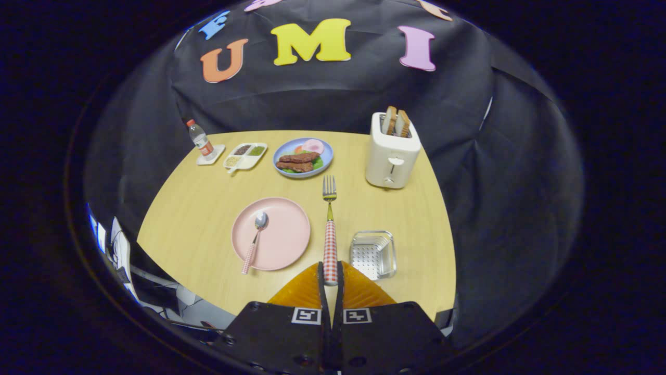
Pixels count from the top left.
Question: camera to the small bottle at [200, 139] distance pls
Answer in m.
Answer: 0.441 m.

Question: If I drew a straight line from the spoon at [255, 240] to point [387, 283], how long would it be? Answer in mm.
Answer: 309 mm.

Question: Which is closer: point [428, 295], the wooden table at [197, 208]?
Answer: Point [428, 295].

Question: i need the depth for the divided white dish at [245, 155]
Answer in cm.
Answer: 53.1 cm.

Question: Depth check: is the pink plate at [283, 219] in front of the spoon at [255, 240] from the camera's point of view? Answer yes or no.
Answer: No.

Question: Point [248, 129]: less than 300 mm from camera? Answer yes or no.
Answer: No.

